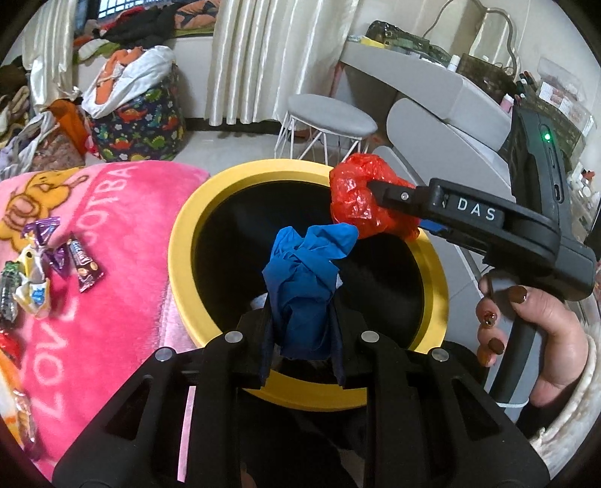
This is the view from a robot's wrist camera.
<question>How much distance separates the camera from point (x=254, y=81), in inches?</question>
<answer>About 40 in.</answer>
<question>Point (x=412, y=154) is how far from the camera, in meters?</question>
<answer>About 0.60 m.</answer>
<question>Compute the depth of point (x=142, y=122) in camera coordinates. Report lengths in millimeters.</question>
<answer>About 772 mm.</answer>
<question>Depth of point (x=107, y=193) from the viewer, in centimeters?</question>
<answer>About 22 cm.</answer>
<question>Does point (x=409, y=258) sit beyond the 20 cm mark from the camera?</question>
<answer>Yes.</answer>
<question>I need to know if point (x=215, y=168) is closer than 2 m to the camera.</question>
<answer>Yes.</answer>
